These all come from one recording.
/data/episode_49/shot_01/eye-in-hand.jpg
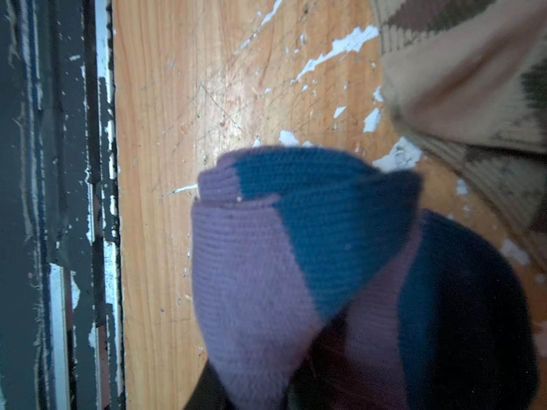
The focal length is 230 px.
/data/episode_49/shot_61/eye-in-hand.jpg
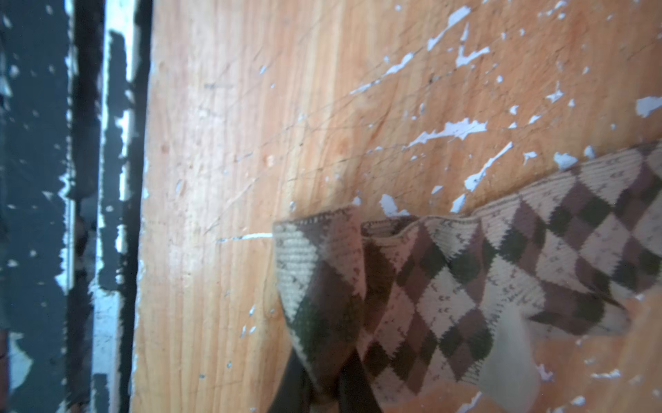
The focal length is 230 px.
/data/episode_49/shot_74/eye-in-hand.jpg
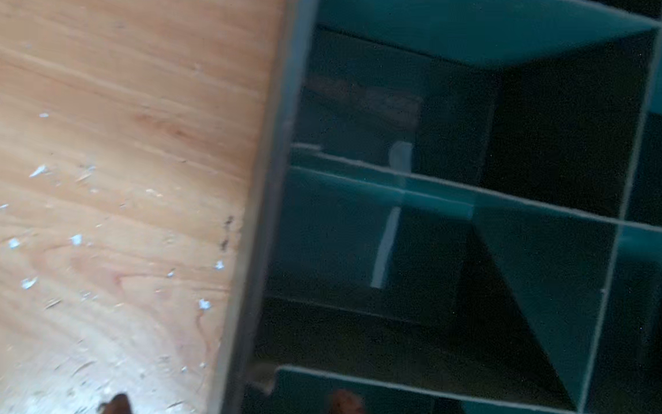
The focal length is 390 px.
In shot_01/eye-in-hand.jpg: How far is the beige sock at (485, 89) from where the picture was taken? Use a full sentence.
The camera sees the beige sock at (485, 89) at a depth of 8.0 cm.
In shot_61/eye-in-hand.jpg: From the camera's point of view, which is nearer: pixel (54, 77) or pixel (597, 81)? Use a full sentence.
Of pixel (54, 77) and pixel (597, 81), the shallower in depth is pixel (54, 77).
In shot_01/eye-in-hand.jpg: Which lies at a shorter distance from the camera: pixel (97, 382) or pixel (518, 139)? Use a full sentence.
Between pixel (518, 139) and pixel (97, 382), the nearer to the camera turns out to be pixel (518, 139).
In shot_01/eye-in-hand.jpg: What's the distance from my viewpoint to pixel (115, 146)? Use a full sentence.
The z-distance from the camera to pixel (115, 146) is 12.9 cm.
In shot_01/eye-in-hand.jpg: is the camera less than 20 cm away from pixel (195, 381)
Yep.
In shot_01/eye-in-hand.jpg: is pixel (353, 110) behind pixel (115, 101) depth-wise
Nope.
